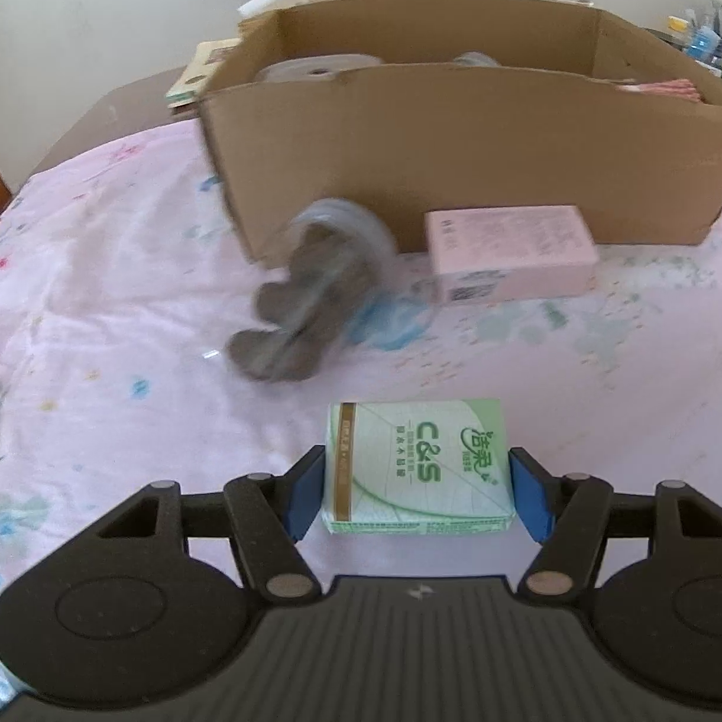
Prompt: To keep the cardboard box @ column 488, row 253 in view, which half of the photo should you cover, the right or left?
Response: left

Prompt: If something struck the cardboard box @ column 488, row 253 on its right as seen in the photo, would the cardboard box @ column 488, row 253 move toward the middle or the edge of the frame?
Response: the middle

